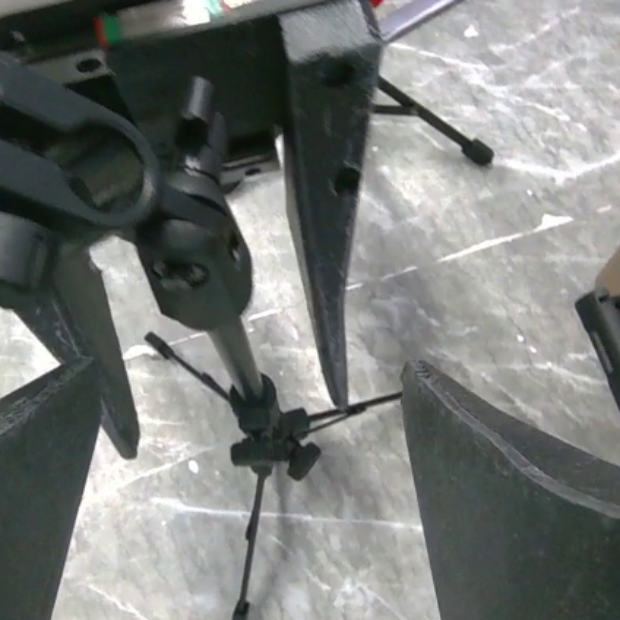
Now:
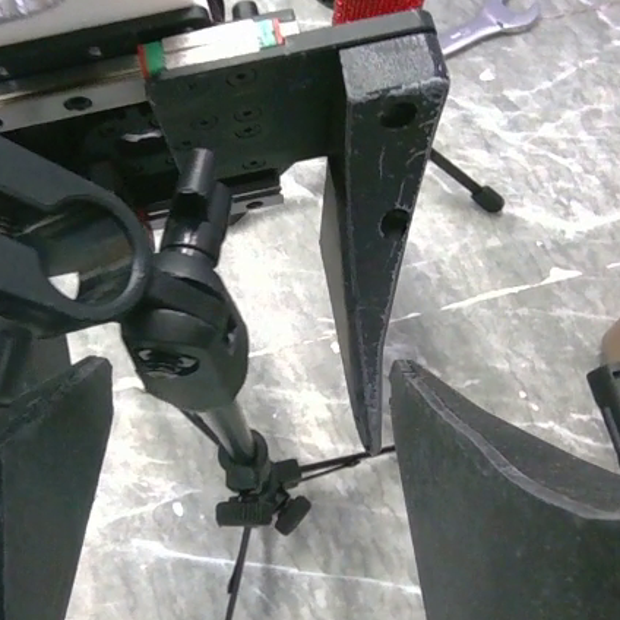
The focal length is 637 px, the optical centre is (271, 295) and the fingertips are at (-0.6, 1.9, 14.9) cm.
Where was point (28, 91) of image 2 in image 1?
[42, 54]
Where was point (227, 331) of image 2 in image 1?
[232, 246]
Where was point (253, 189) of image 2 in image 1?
[246, 156]
